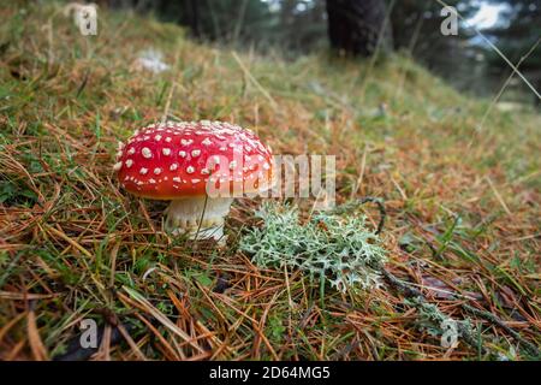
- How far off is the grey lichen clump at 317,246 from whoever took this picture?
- about 315 millimeters
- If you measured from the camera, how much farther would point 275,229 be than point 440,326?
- about 47 millimeters
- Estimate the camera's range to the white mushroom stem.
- about 330 millimeters
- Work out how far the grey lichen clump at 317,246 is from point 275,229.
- about 32 millimeters
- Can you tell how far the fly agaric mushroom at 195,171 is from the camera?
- about 292 millimeters
